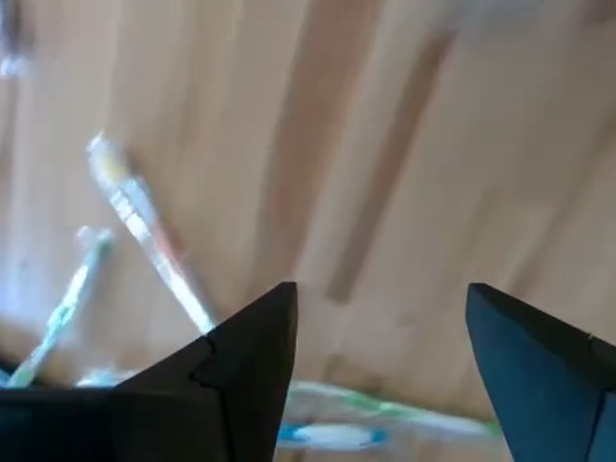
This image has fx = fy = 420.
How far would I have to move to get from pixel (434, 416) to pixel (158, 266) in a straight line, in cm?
About 23 cm apart.
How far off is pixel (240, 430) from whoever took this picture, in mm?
Estimated at 70 mm.
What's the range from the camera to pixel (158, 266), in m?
Roughly 0.34 m.
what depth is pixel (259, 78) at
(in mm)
273 mm, roughly.
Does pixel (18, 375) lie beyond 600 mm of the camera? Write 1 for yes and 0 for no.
0
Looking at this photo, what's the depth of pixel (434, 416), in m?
Approximately 0.28 m.
